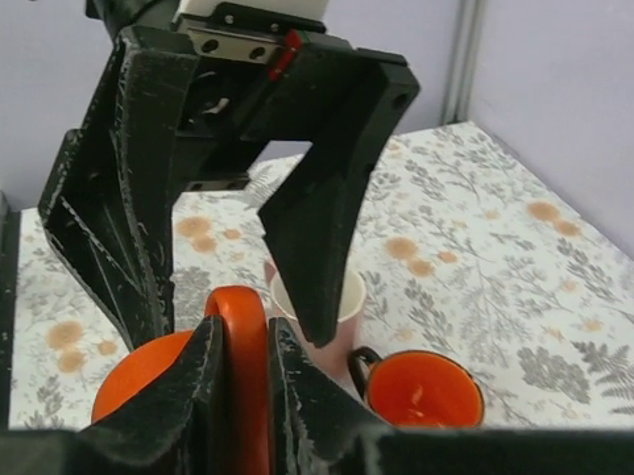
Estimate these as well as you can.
what depth is the surface at x=62, y=83 at
Answer in centimetres. A rough figure will do. Answer in a sentence. Answer: From the lens, the surface at x=62, y=83 is about 74 cm away.
What distance is the surface at x=398, y=170 from the camera at (centimetres)? A rough figure will do. Answer in a sentence. Answer: The photo places the surface at x=398, y=170 at a depth of 85 cm.
Of the surface at x=233, y=311 and the surface at x=156, y=216, which lies nearer to the camera? Answer in a sentence. Answer: Comparing the surface at x=233, y=311 and the surface at x=156, y=216, the smaller distance from the camera belongs to the surface at x=233, y=311.
